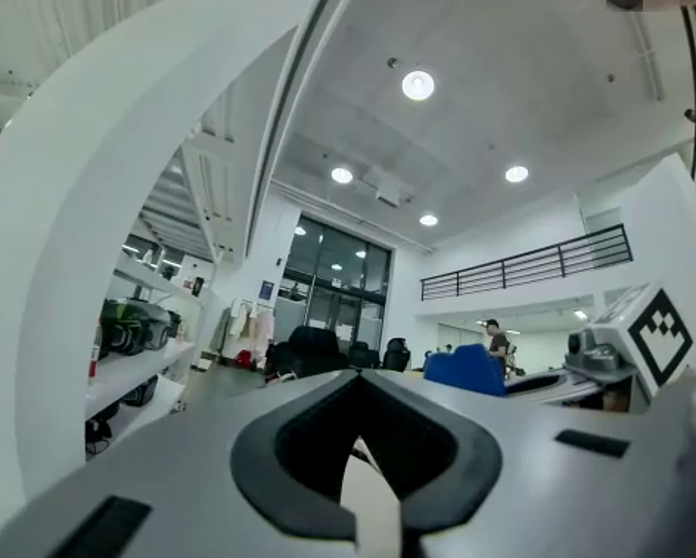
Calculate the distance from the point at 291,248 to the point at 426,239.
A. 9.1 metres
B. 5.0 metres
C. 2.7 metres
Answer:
B
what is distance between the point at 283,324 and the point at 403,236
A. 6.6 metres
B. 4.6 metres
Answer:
B
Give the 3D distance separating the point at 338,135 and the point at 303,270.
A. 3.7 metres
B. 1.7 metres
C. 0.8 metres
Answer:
A
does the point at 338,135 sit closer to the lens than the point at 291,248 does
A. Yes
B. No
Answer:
A
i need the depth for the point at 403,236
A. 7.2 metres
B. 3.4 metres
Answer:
A
